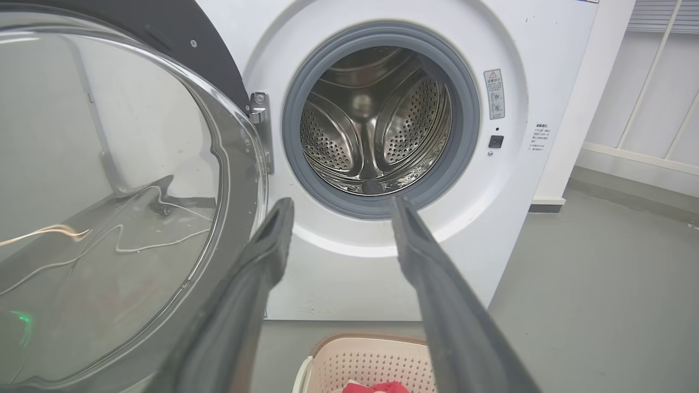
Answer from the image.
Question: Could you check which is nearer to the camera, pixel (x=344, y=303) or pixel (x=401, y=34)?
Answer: pixel (x=401, y=34)

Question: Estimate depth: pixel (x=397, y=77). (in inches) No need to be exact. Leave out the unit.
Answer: 31

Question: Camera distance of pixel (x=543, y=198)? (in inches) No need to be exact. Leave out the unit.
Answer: 47

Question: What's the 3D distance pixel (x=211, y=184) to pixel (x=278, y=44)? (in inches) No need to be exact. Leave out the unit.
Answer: 9

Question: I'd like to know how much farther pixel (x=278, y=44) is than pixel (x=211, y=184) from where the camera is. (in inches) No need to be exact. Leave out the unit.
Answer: 3

